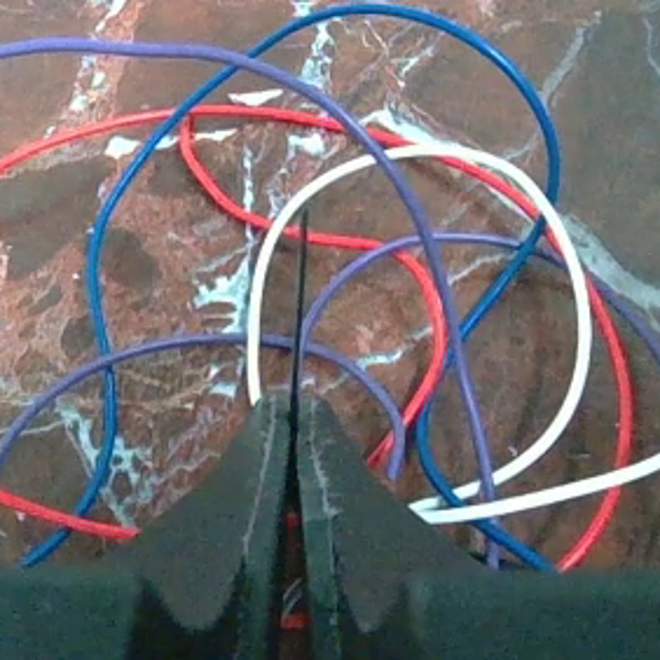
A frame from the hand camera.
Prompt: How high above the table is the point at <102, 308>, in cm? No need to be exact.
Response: About 0 cm

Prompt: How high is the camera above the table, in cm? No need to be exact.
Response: About 15 cm

